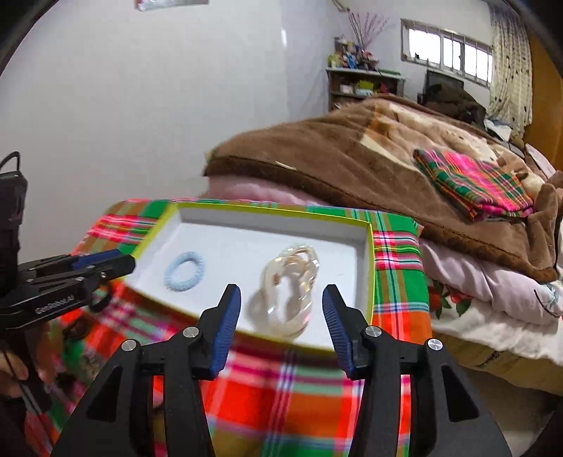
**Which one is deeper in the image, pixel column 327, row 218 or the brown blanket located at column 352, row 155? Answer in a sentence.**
Given the brown blanket located at column 352, row 155 and pixel column 327, row 218, the farther one from the lens is the brown blanket located at column 352, row 155.

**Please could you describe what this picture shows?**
Black gripper fingers reach toward a white tray with a yellow-green rim holding a blue ring and a pale looped item, on a plaid-covered table beside a bed with a brown blanket.

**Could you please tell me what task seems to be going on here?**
Handling or sorting ring-shaped items

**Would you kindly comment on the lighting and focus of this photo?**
The room is brightly lit, but the items in the middle look somewhat blurred.

